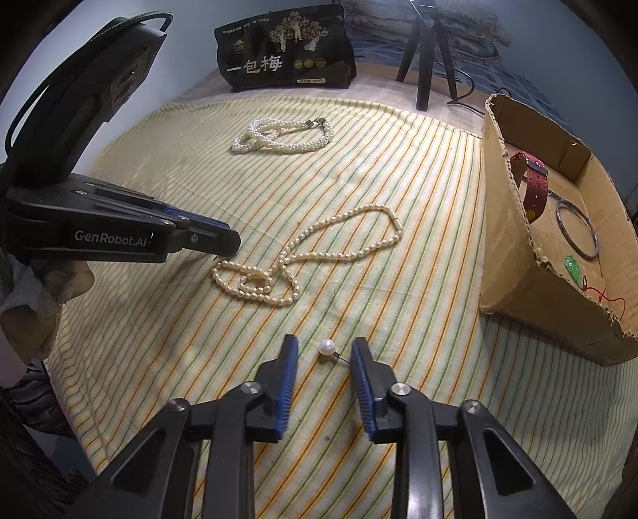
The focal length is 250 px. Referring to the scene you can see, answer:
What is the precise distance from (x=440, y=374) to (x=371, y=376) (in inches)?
2.19

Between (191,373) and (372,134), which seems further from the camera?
(372,134)

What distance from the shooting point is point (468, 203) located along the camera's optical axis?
0.546 ft

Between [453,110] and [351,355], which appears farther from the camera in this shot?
[453,110]

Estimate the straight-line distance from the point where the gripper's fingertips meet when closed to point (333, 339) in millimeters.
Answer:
7

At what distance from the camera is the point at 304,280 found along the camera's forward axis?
0.150m

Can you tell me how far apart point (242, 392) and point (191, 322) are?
92 mm

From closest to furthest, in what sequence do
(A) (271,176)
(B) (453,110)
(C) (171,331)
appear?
1. (C) (171,331)
2. (A) (271,176)
3. (B) (453,110)

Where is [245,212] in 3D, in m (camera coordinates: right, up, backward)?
(-0.059, 0.051, -0.181)

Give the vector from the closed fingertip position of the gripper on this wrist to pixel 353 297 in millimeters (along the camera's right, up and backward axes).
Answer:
(18, 25, -12)

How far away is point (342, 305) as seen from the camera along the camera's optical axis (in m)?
0.140

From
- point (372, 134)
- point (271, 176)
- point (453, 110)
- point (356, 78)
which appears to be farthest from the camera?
point (356, 78)

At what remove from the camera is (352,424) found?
0.110 m

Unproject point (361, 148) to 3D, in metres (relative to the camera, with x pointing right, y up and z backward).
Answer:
(0.039, 0.121, -0.207)

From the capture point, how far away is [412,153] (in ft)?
0.655

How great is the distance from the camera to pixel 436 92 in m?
0.296

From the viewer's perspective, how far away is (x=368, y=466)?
97mm

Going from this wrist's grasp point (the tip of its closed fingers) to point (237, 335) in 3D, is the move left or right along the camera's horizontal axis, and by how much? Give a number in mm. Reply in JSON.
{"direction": "left", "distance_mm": 50}

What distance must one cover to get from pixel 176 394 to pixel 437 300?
0.171m

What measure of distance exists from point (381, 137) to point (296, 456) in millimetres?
270

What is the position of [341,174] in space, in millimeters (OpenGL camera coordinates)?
(18, 85, -191)

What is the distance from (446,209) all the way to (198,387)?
0.210 m

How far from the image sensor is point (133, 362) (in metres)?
0.133

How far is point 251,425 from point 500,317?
5.90 inches

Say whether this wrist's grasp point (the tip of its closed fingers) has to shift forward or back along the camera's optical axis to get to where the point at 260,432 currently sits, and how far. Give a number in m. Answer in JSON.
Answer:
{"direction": "back", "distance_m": 0.068}

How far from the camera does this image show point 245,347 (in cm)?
13.4

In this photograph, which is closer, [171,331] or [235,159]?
[171,331]
